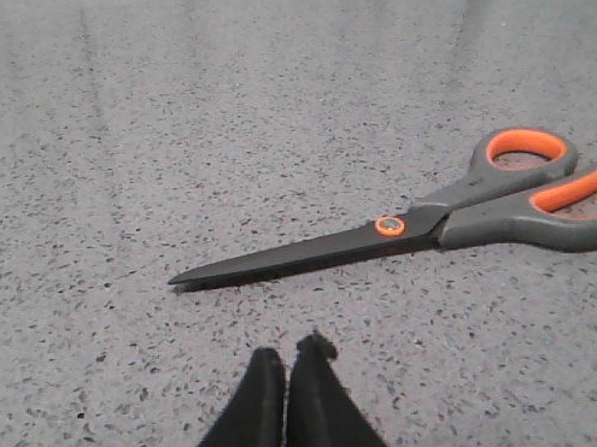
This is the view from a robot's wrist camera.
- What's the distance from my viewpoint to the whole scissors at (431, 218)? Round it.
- That's 23 cm.
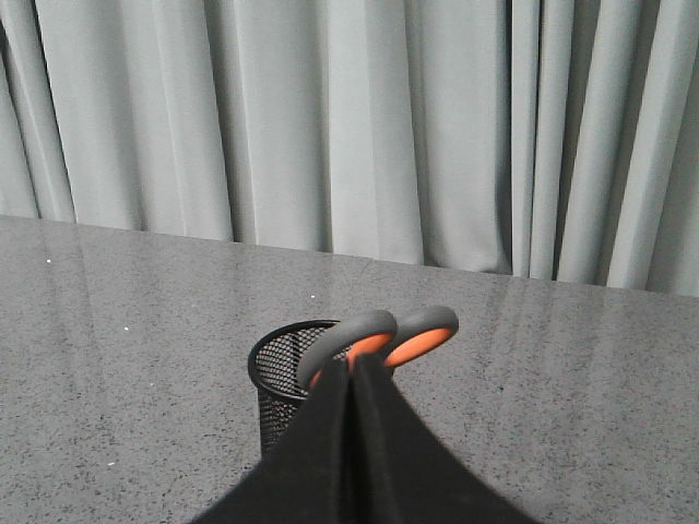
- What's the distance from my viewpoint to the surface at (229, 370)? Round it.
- That's 48 cm.
